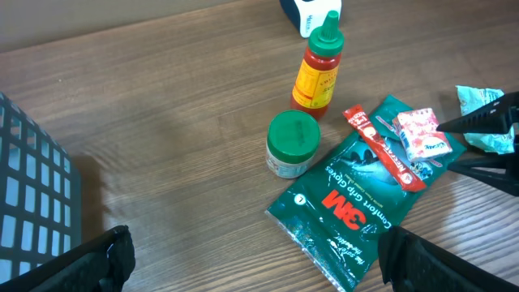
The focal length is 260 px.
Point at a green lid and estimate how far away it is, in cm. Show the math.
Pixel: (294, 132)
Endpoints: (293, 110), (293, 163)
Apparent size = 163 - 110 = 53 px
Actual size ≈ 6.8 cm
Depth = focal length × actual size / apparent size = 260 × 6.8 / 53 = 33.4 cm
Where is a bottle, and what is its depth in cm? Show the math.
Pixel: (312, 90)
Endpoints: (303, 58), (337, 68)
Apparent size = √((337 - 303)² + (68 - 58)²) = 35 px
Actual size ≈ 4.5 cm
Depth = focal length × actual size / apparent size = 260 × 4.5 / 35 = 33.4 cm
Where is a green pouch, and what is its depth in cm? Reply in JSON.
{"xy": [345, 202], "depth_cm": 35.5}
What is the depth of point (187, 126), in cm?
42.9
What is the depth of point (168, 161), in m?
0.400
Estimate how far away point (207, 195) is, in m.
0.377
